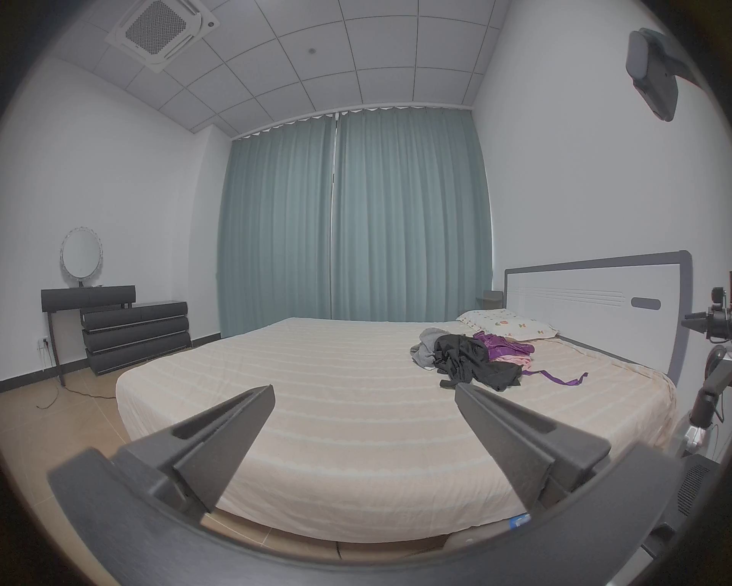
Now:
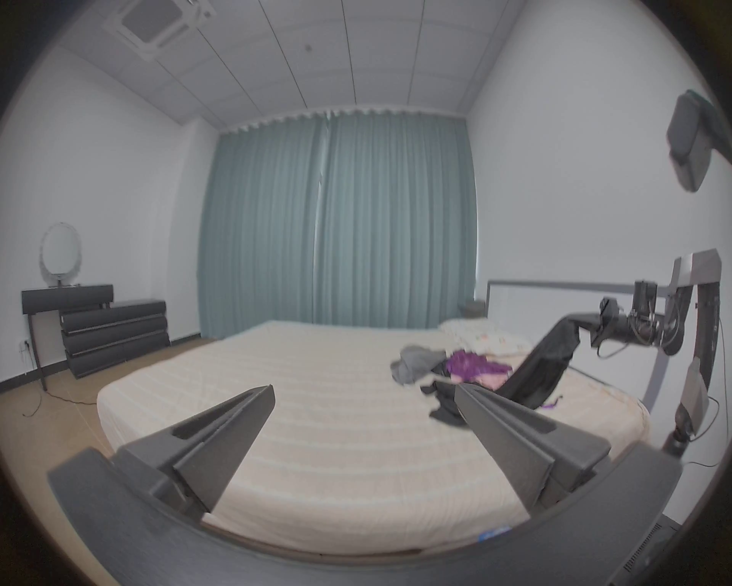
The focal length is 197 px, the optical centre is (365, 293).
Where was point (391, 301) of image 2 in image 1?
[408, 295]
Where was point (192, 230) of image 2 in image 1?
[211, 234]
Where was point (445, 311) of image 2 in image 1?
[463, 303]
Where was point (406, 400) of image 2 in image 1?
[427, 380]
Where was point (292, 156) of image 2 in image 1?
[305, 159]
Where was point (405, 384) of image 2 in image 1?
[425, 367]
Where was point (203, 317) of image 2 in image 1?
[222, 317]
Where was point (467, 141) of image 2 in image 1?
[475, 133]
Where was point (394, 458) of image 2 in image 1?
[418, 431]
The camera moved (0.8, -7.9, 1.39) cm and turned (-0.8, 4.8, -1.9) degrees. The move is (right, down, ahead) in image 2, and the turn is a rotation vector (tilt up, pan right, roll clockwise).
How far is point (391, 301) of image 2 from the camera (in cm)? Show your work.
Same point in image 1: (408, 295)
Lens distortion: small
Corrected for the turn = (408, 295) rotated by (0.8, -4.8, 1.9) degrees = (391, 293)
Shift in y = 293 - 301 = -8 px, too small to triangulate
Estimated depth ≈ 195.6 cm
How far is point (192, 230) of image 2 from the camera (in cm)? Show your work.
Same point in image 1: (211, 234)
Lens distortion: too large to triangulate
Estimated depth ≈ 188.7 cm
